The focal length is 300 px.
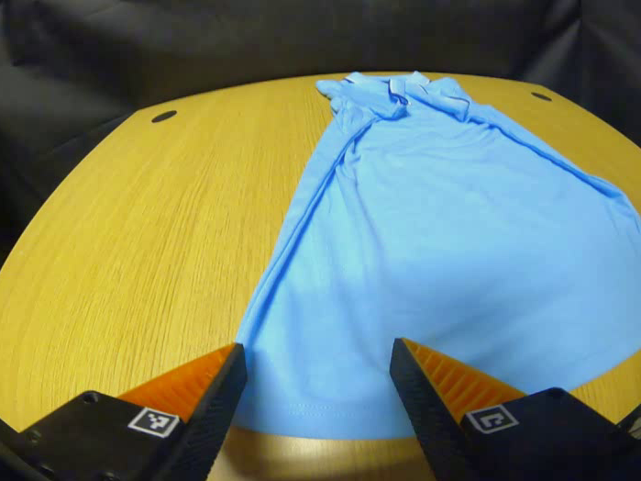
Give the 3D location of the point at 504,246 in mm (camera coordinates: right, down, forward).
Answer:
(135, 6, 185)

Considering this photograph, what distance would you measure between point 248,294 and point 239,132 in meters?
0.272

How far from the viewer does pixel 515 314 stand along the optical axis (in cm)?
14.9

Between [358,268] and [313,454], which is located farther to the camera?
[358,268]

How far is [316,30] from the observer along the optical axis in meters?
0.455

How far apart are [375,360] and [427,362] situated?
0.116ft

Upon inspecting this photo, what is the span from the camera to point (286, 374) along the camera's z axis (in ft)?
0.469

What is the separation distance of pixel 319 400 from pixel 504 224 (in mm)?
194

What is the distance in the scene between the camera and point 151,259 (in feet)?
0.681

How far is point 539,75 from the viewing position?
0.518 metres

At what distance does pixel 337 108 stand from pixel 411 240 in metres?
0.251

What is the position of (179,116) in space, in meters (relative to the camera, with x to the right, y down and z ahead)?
(-0.260, -0.258, 0.450)

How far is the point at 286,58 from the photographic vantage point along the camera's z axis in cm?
50.5

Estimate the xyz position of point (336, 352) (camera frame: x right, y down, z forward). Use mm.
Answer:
(9, 70, 151)

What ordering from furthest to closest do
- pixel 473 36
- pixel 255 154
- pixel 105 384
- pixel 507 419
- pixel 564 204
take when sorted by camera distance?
pixel 473 36, pixel 255 154, pixel 564 204, pixel 105 384, pixel 507 419

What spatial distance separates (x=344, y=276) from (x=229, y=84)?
1.935 feet

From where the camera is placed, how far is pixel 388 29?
0.458 metres

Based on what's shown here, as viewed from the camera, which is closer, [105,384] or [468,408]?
[468,408]

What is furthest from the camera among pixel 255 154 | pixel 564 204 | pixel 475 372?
pixel 255 154

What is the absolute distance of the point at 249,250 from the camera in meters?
0.207

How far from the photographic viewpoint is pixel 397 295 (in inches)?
6.73

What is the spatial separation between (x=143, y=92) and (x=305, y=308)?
680mm

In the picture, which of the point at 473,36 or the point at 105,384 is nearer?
the point at 105,384
